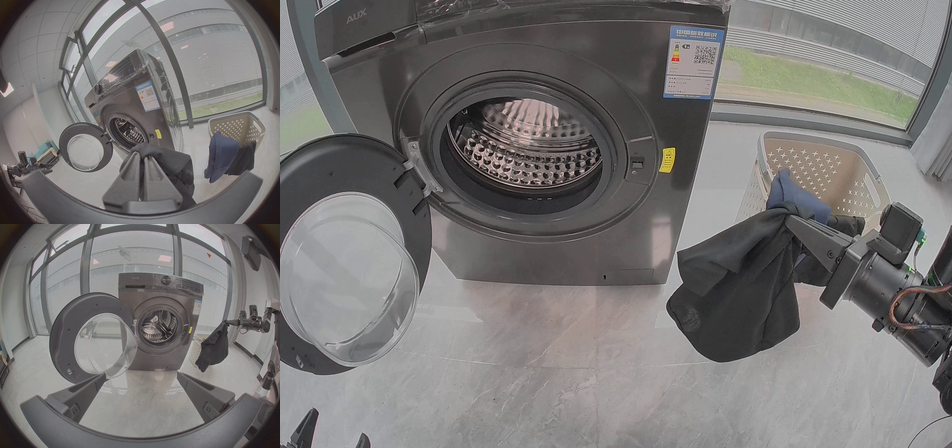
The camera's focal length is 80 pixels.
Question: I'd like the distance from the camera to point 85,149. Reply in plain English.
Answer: 0.468 m or so.

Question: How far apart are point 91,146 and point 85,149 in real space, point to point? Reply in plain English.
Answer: About 0.056 m, straight-line.

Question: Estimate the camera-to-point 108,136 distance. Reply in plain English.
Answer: The camera is 0.576 m from point 108,136.

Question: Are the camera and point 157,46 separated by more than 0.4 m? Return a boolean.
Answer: True

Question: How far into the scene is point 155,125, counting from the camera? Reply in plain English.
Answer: 0.319 m or so.

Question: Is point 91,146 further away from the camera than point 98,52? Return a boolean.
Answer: False

